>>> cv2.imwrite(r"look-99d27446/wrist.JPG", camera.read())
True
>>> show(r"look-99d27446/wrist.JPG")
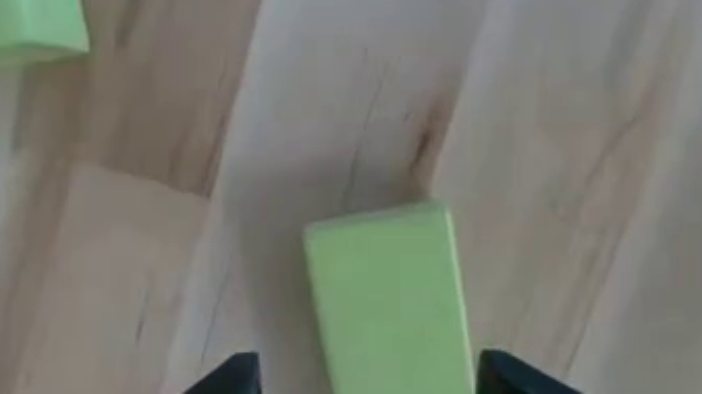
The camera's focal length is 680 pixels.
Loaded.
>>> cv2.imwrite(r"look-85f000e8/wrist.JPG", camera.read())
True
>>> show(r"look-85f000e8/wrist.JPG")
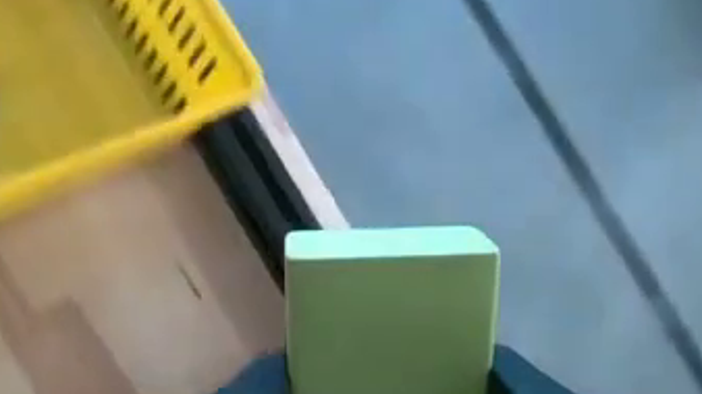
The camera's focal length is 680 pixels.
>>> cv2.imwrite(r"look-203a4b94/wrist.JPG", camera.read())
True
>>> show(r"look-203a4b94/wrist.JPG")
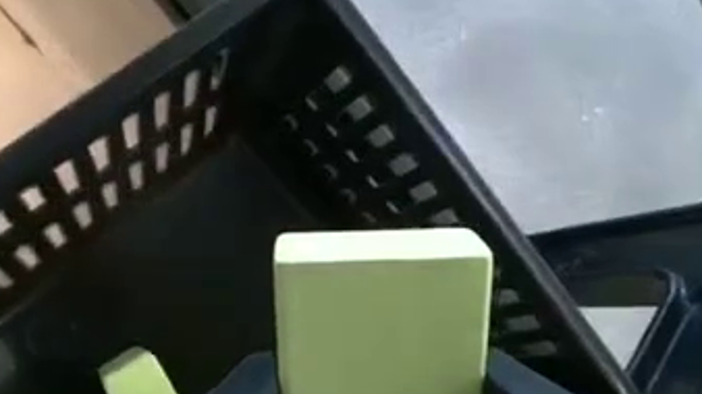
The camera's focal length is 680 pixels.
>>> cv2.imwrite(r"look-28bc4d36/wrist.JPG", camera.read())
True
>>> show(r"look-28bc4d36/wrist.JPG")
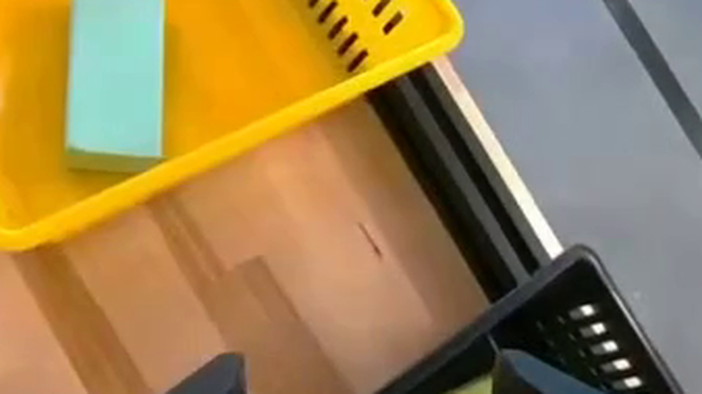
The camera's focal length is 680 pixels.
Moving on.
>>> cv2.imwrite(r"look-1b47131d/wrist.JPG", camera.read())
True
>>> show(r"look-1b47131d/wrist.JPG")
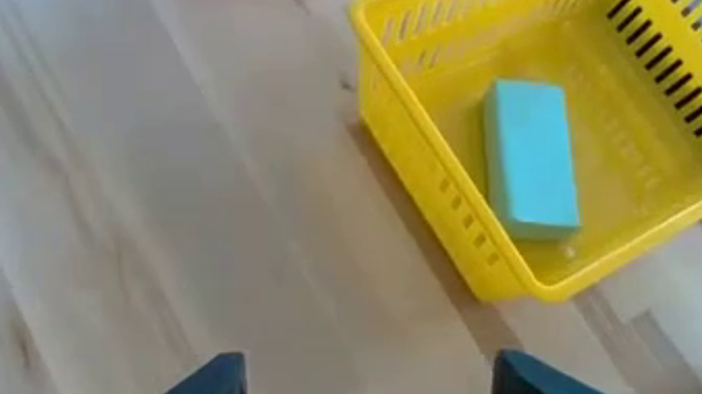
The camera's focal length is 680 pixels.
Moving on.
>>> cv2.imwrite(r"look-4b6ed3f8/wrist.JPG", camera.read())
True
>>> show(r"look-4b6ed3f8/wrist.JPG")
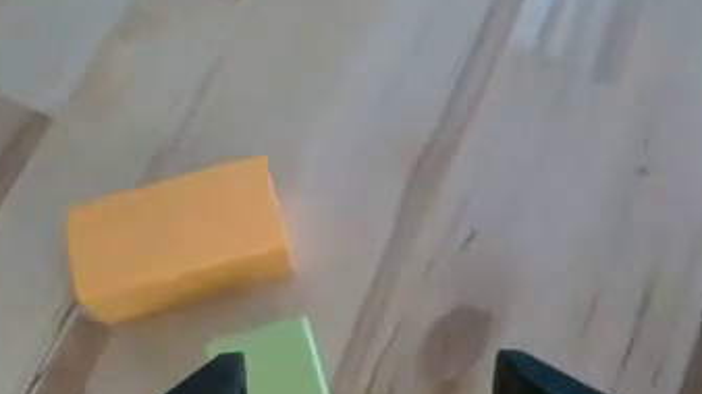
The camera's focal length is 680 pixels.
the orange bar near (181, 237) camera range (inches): 7.4
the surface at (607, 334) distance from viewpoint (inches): 8.1
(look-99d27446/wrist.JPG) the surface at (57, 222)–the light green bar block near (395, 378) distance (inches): 3.1
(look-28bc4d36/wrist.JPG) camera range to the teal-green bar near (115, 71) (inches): 8.4
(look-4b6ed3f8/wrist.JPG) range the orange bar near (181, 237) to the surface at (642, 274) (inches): 5.6
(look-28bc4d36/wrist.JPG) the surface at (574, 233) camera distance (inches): 54.4
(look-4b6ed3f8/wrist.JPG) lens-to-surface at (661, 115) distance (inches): 9.3
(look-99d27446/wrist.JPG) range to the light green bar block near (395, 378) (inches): 5.4
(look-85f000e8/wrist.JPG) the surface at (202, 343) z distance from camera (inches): 9.5
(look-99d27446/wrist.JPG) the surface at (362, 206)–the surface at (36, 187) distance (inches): 2.8
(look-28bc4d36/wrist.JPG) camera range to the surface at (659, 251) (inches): 57.4
